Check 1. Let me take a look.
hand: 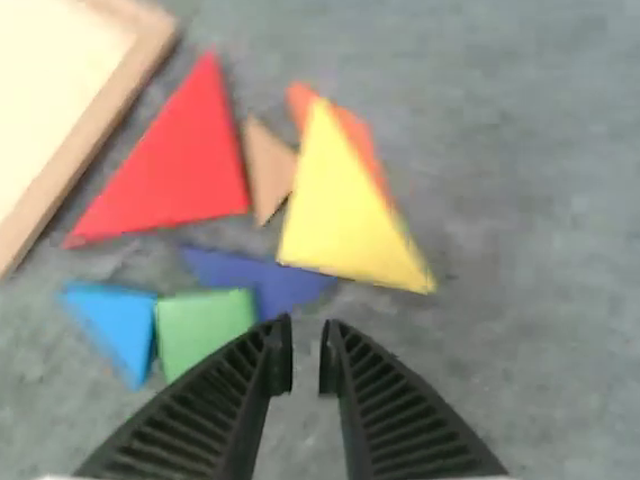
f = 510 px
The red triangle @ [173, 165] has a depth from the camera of 19.8 cm.
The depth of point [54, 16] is 19.7 cm.
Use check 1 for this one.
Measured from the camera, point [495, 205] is 23.4 cm away.
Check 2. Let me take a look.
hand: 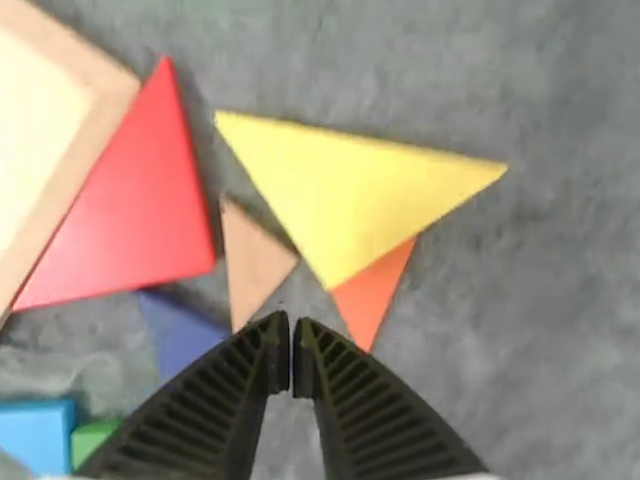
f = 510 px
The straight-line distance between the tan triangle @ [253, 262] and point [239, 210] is 1.8 cm.
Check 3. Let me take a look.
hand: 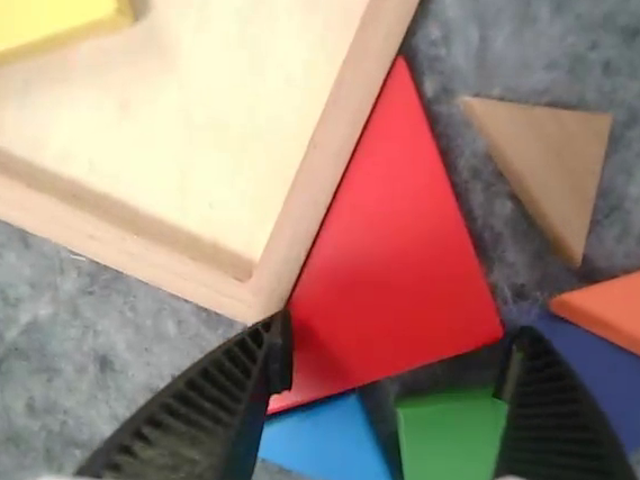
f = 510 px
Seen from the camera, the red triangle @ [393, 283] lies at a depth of 12.2 cm.
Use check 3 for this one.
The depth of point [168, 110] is 12.3 cm.
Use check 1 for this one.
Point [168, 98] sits 20.7 cm from the camera.
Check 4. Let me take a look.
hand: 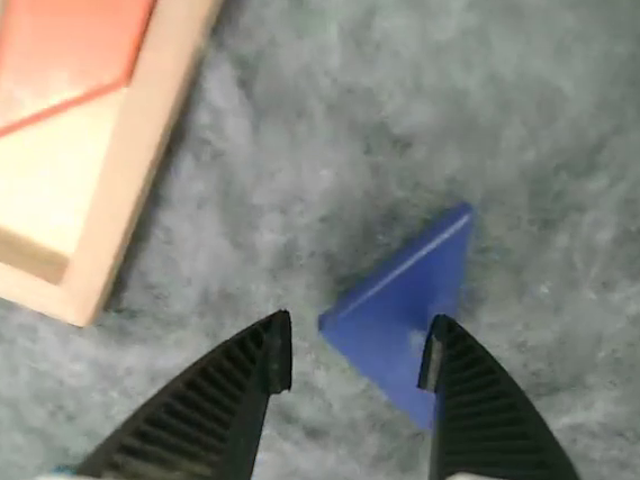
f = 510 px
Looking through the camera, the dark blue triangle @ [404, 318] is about 13.1 cm away.
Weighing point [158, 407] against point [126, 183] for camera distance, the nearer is point [158, 407].
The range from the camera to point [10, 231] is 12.9 cm.
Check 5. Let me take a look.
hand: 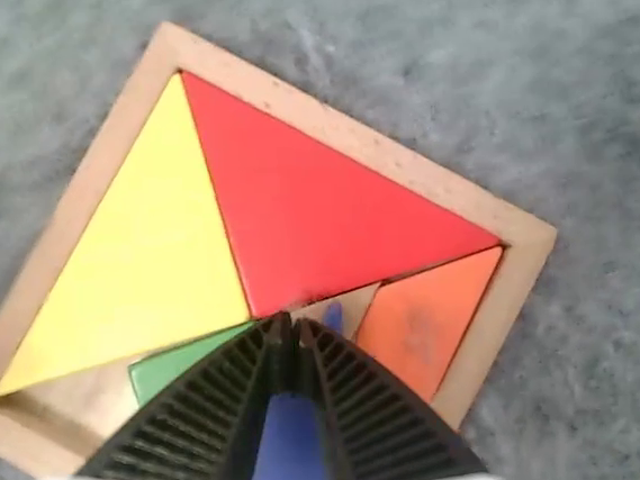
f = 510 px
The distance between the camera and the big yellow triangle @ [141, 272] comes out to 13.6 cm.
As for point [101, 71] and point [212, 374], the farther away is point [101, 71].
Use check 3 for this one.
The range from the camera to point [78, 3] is 11.4 cm.
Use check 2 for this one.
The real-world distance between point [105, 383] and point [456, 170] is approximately 14.3 cm.
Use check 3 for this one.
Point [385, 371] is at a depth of 12.4 cm.
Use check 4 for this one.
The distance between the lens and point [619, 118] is 11.6 cm.
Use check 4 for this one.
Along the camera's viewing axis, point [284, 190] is 12.5 cm out.
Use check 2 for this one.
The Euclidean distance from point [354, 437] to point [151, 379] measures 11.8 cm.
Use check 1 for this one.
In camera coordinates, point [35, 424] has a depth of 18.6 cm.
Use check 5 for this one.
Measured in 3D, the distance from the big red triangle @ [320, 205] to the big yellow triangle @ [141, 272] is 5.1 cm.
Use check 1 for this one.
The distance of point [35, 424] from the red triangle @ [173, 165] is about 10.8 cm.
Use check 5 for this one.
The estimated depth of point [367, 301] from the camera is 13.5 cm.
